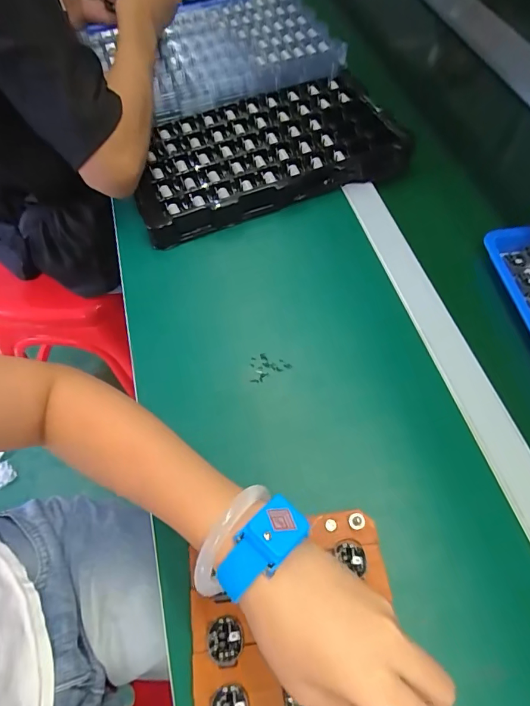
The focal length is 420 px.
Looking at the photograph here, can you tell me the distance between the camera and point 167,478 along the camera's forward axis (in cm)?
26.9

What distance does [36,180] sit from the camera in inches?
21.07

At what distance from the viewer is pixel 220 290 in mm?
467

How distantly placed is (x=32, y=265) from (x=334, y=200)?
0.52 meters

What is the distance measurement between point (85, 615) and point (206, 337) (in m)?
0.29

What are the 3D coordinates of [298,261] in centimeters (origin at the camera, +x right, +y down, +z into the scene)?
(4.0, -10.9, 49.2)

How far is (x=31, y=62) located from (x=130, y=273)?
0.683 ft

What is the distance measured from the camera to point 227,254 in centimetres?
49.1

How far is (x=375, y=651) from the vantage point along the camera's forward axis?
0.20m

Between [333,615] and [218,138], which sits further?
[218,138]

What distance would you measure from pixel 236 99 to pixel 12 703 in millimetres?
717

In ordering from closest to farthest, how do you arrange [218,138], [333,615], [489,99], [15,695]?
[333,615], [15,695], [218,138], [489,99]

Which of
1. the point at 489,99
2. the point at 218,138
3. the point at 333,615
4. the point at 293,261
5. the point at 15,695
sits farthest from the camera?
the point at 489,99

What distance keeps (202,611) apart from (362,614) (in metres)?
0.15

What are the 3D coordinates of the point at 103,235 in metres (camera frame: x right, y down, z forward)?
(-0.242, -0.177, 0.627)

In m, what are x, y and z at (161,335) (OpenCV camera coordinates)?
(-0.109, -0.018, 0.439)

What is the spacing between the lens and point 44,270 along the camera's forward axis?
706 mm

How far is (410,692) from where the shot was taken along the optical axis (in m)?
0.20

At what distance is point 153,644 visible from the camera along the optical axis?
0.40 m

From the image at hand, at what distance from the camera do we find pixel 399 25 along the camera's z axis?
125.3 cm

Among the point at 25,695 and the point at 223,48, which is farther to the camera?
the point at 223,48

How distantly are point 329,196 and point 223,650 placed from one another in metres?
0.49

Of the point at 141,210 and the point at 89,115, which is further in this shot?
the point at 141,210
